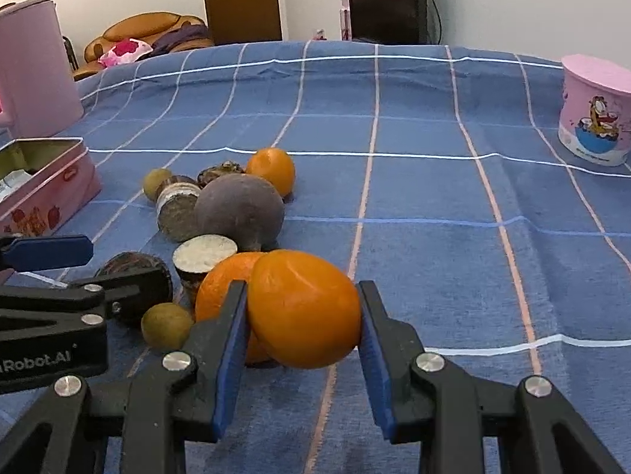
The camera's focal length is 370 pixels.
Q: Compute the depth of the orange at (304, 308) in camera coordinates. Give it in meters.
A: Around 0.096 meters
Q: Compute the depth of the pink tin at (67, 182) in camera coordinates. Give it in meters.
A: Around 0.259 meters
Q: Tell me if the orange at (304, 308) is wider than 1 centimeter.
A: Yep
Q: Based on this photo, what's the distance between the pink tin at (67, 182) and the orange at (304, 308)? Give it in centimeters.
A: Around 25.5 centimeters
